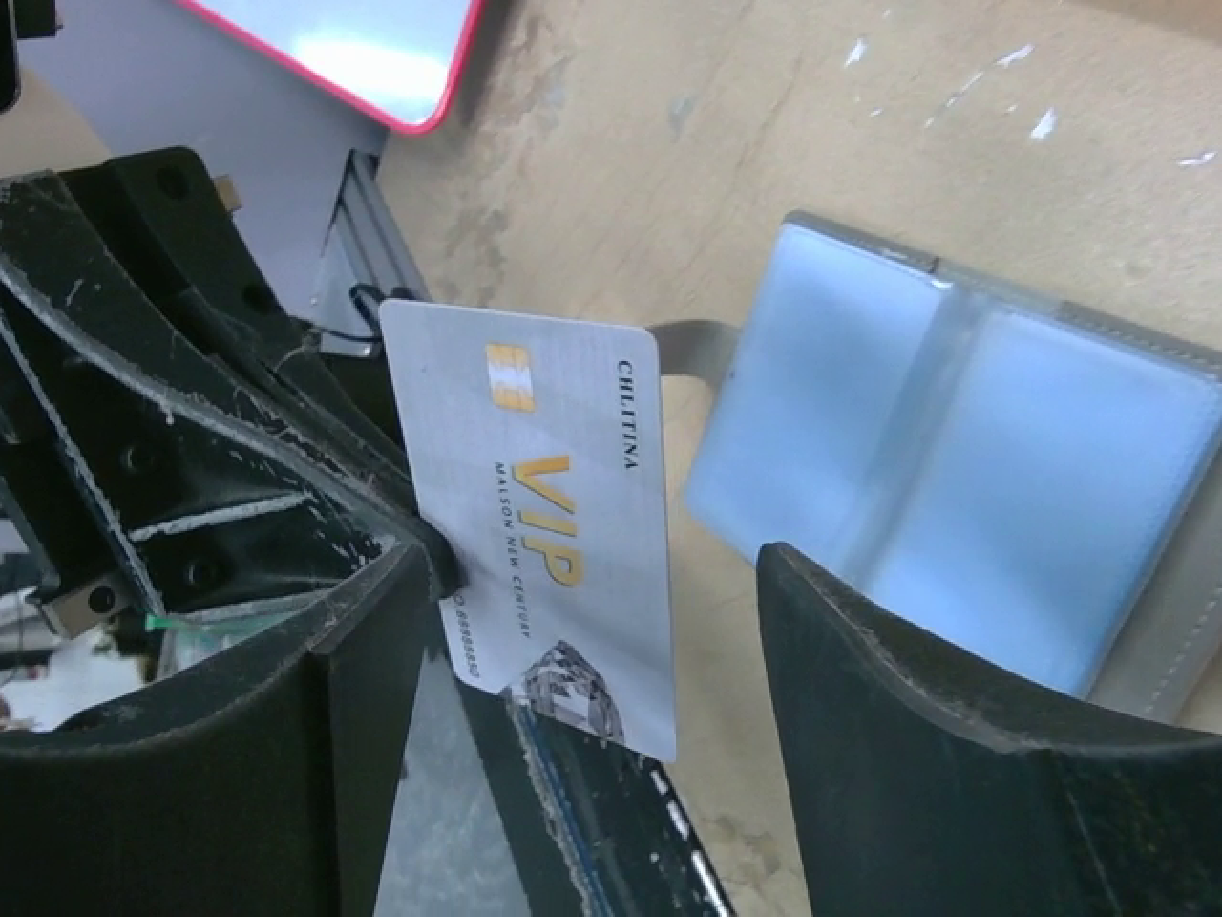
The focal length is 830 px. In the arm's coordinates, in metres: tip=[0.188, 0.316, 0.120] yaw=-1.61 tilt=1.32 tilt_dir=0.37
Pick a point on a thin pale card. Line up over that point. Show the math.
Thin pale card: at (526, 390)
Spot straight below the gripper: (590, 556)
Error right in the picture ~ 0.012 m (measured parallel to the ground, though from here the point appears left of the landing spot)
Error up in the picture ~ 0.024 m
Picture right, in the arm's axes = (cos(yaw), sin(yaw)) = (cos(-1.61), sin(-1.61)) = (-0.039, -0.999)
Picture up, in the arm's axes = (-sin(yaw), cos(yaw)) = (0.999, -0.039)
Move = error right * picture right + error up * picture up = 0.012 * (-0.039, -0.999) + 0.024 * (0.999, -0.039) = (0.024, -0.013) m
New position = tip + move = (0.188, 0.316) + (0.024, -0.013) = (0.212, 0.303) m
Distance to move = sqrt(0.024**2 + (-0.013)**2) = 0.027 m
Lined up before moving (within 0.02 m)? 0.027 >= 0.02, so no
